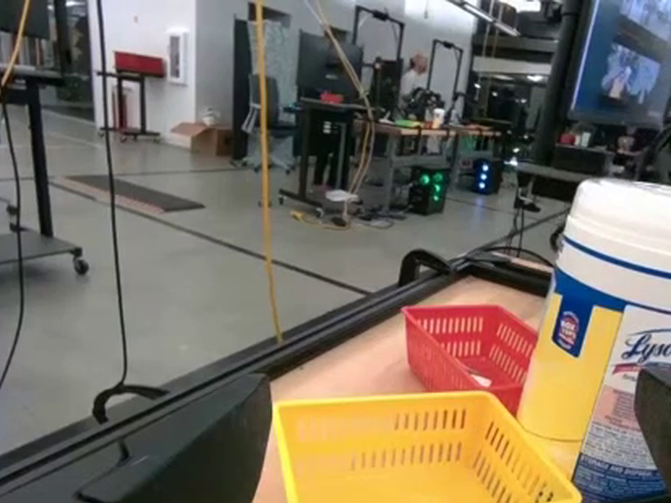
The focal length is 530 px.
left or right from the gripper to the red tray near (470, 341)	right
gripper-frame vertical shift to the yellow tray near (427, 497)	18cm down
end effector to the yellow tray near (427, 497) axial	18cm
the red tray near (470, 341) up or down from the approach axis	down
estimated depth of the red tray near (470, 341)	54cm
